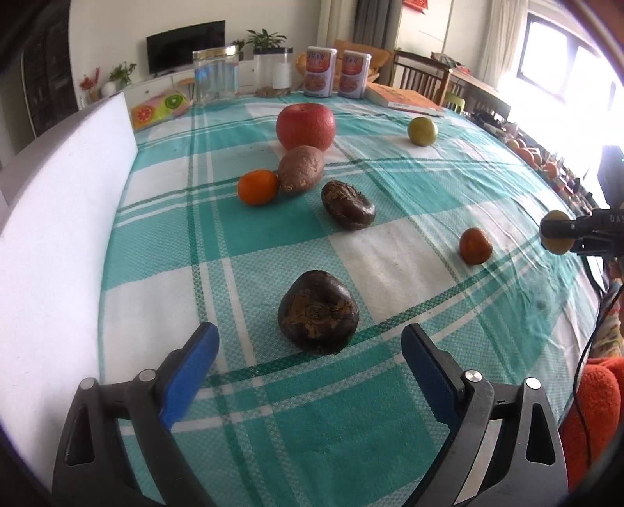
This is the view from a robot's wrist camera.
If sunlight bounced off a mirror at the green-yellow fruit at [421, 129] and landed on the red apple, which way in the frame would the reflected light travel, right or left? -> left
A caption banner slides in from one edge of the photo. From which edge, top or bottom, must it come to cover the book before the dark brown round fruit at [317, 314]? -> top
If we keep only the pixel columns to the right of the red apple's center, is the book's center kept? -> yes
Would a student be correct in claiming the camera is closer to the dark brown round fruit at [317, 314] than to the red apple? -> yes
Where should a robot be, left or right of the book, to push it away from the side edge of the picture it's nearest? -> right
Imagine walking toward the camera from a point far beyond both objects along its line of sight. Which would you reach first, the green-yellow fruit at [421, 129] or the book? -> the book
